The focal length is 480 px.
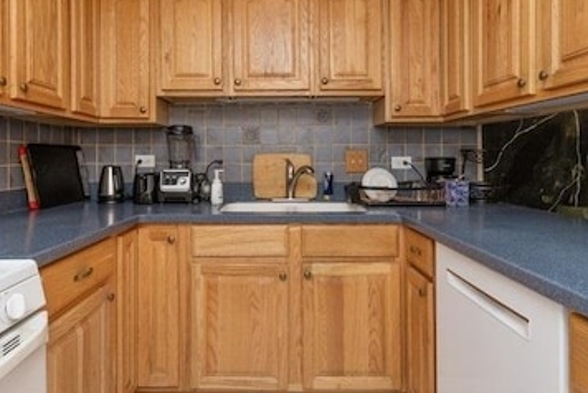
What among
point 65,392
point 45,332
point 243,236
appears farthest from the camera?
point 243,236

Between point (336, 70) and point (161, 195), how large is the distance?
1082mm

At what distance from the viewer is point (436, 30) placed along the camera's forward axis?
2395 millimetres

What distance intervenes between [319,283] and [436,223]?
58 centimetres

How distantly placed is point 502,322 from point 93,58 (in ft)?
6.93

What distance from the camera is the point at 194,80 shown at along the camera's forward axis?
2.37 metres

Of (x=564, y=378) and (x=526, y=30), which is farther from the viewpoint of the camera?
(x=526, y=30)

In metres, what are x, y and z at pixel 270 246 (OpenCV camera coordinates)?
(-0.11, 0.21, 2.07)

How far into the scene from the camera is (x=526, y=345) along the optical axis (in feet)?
3.57

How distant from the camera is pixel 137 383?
208 centimetres

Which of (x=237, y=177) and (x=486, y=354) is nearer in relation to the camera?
(x=486, y=354)

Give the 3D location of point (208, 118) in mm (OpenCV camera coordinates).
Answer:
(-479, -440, 2650)

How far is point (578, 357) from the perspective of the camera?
917 millimetres

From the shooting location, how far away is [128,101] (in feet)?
7.79

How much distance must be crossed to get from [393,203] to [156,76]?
133cm

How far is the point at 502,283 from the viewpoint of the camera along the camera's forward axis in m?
1.19

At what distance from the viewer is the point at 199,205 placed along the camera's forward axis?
2.40m

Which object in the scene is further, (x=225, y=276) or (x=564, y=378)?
(x=225, y=276)

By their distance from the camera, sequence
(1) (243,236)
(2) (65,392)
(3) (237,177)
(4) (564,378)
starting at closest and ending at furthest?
(4) (564,378), (2) (65,392), (1) (243,236), (3) (237,177)

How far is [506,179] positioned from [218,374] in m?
1.65

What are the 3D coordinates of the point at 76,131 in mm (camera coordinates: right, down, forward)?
(-1220, -367, 2634)

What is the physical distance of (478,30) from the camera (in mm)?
2022

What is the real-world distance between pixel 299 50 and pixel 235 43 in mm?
323
